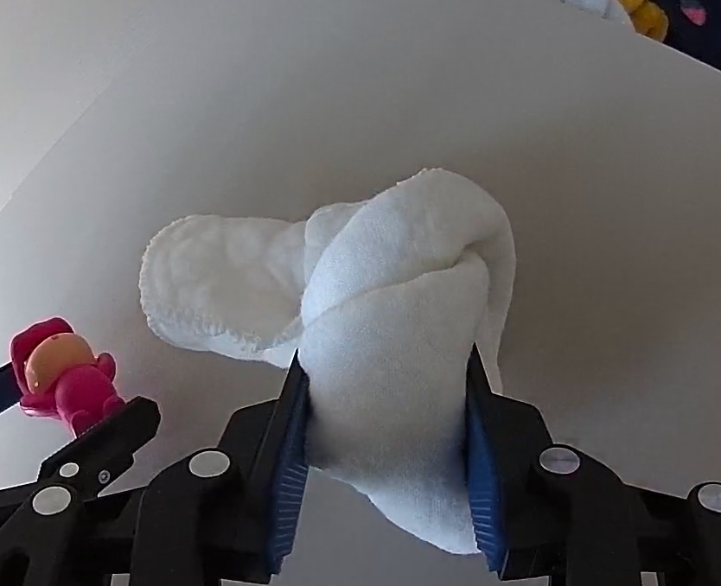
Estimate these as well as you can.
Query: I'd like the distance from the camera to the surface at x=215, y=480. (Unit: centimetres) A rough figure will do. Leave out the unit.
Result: 8
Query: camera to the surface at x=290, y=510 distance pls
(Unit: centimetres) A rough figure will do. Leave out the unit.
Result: 9
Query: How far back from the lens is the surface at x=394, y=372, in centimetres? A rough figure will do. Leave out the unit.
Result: 11
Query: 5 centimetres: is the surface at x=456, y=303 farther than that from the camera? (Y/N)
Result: Y
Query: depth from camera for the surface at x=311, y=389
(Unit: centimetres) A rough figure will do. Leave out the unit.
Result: 11
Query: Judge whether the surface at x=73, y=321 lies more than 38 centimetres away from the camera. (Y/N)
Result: N
